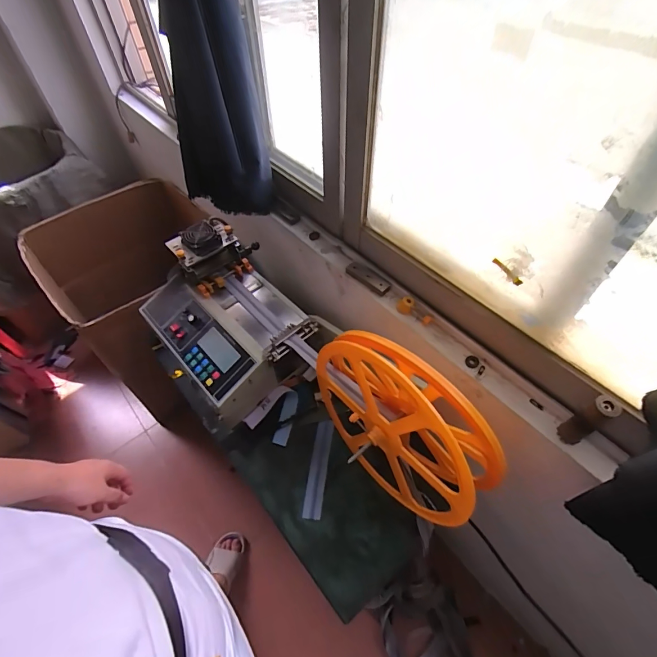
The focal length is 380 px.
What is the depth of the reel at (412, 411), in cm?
68.2
